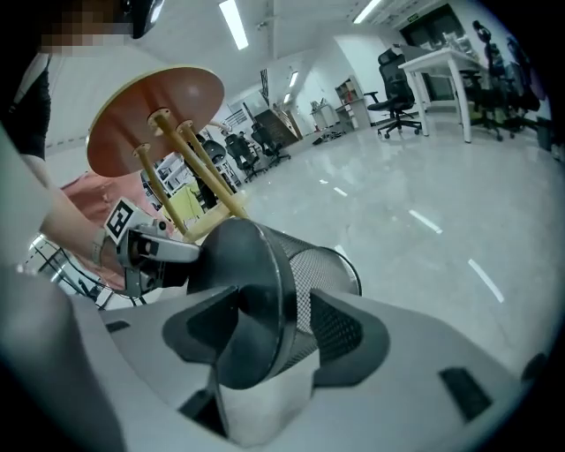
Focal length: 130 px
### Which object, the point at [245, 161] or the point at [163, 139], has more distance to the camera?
point at [245, 161]

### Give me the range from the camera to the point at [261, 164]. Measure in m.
3.43

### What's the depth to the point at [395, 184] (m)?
0.52

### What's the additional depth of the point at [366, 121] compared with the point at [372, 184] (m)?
1.60

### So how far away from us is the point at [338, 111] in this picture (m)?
2.66

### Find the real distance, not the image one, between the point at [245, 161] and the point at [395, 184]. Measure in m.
2.90

